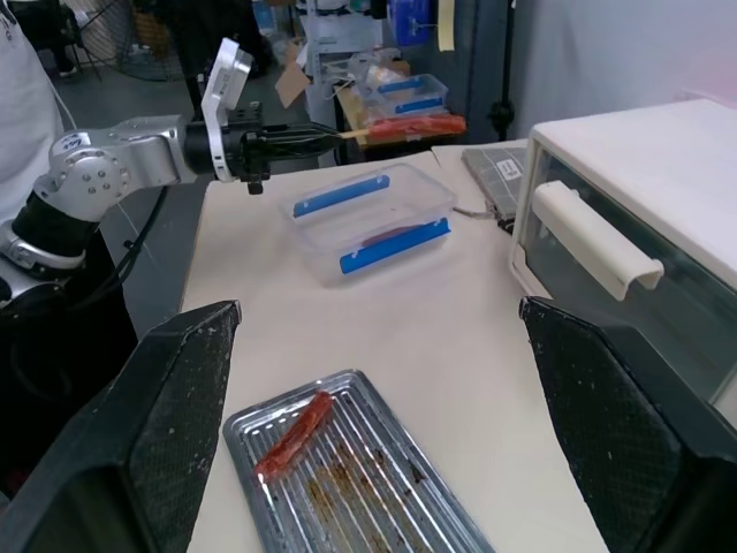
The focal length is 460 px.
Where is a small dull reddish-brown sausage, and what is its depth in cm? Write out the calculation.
Position in the image: (278, 460)
Endpoints: (263, 476), (331, 396)
Size in the image = sqrt((331 - 263)**2 + (476 - 396)**2) = 105 px
Physical size ~ 8.9 cm
Distance from the camera = focal length * physical size / size in the image = 460 * 8.9 / 105 = 39.0 cm
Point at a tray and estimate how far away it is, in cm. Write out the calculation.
Position in the image: (362, 492)
Endpoints: (255, 520), (425, 459)
Size in the image = sqrt((425 - 255)**2 + (520 - 459)**2) = 181 px
Physical size ~ 14.1 cm
Distance from the camera = focal length * physical size / size in the image = 460 * 14.1 / 181 = 35.8 cm
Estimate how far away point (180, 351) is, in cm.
7.1
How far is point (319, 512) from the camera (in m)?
0.343
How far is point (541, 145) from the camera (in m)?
0.439
